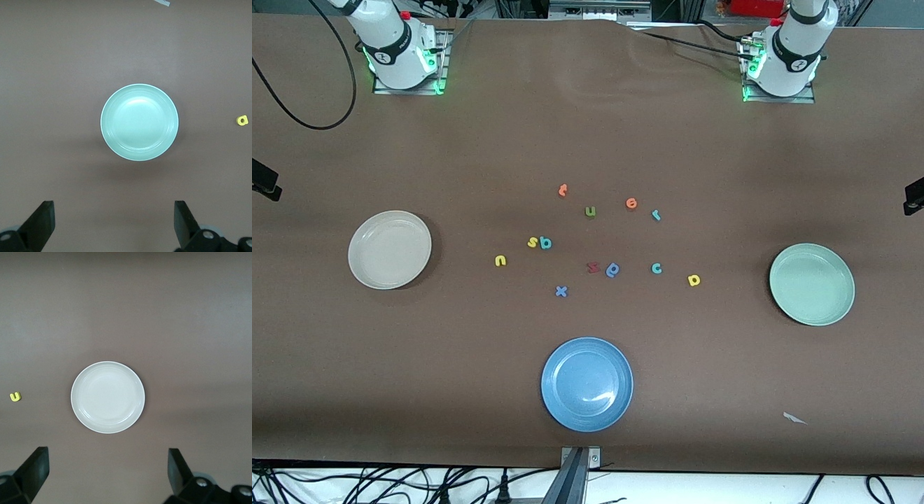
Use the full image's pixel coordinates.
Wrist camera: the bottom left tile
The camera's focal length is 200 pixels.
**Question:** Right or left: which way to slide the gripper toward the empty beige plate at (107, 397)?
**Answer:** Left

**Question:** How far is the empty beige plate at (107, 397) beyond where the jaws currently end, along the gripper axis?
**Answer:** 400mm

